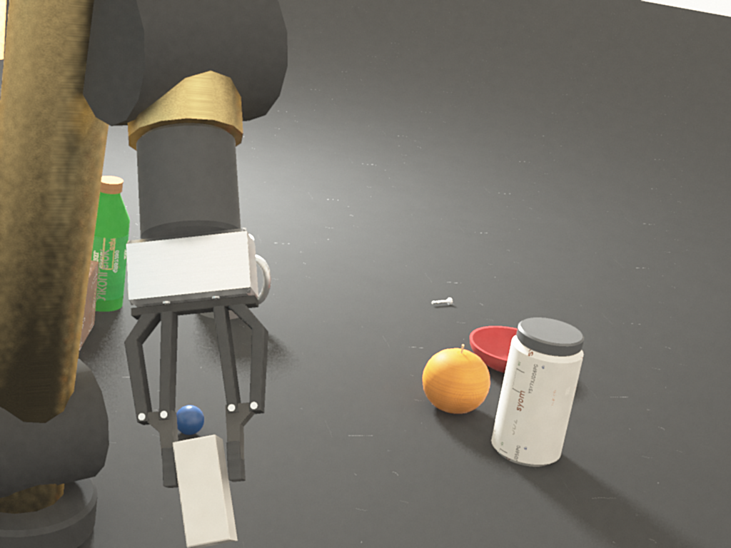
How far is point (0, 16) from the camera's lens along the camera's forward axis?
2.69 metres

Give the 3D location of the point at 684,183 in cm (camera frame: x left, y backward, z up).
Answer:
(-66.3, -259.8, 18.9)

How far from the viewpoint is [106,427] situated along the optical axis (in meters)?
1.06

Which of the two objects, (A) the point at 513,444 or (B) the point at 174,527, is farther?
(A) the point at 513,444

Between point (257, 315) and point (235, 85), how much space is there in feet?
2.49

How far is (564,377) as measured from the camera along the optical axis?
1302 millimetres

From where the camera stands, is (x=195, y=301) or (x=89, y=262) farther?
(x=89, y=262)

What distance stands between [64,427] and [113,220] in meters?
0.52

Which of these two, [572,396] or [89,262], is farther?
[572,396]

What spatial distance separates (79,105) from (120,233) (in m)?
0.63

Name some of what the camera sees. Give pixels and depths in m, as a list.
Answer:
- jar (537, 392): 1.305 m
- box (204, 491): 0.813 m

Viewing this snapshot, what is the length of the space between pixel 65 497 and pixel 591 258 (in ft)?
3.81

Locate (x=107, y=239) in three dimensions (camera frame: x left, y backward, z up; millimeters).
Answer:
(314, -1521, 42)

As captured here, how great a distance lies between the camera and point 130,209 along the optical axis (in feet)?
6.33

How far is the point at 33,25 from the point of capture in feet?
2.89

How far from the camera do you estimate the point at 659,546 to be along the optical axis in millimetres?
1227

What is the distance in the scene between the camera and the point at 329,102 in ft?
9.21

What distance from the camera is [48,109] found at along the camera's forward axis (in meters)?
0.91
